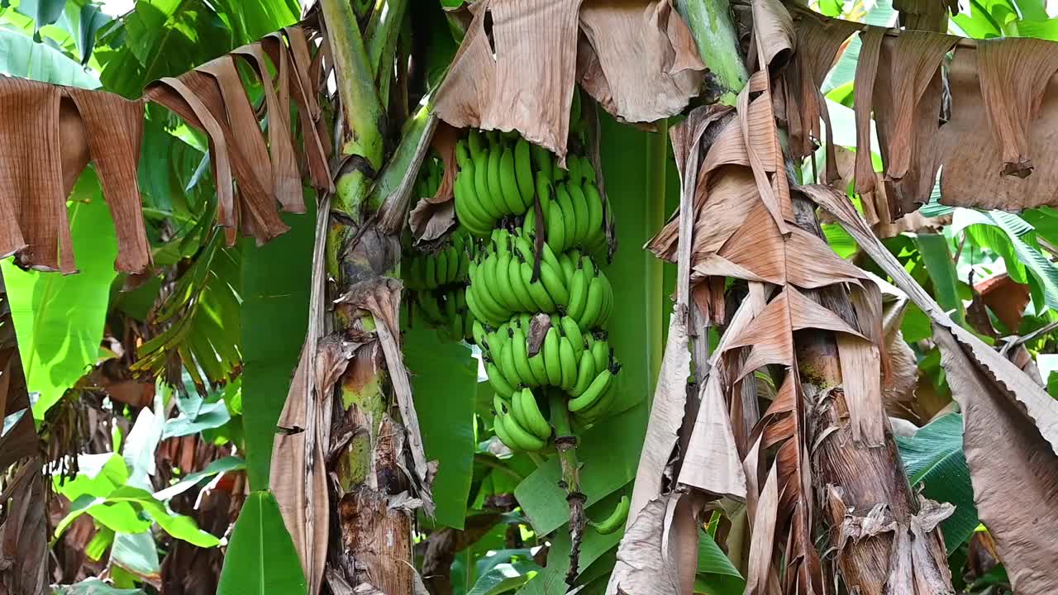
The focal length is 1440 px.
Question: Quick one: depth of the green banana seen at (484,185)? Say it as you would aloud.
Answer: Three hundred twenty-three centimetres.

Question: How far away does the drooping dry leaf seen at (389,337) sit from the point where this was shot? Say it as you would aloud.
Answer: Three hundred twenty-one centimetres.

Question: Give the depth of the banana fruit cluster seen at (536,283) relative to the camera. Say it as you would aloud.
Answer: Three hundred nine centimetres.

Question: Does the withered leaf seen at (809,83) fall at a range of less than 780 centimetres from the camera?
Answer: Yep.

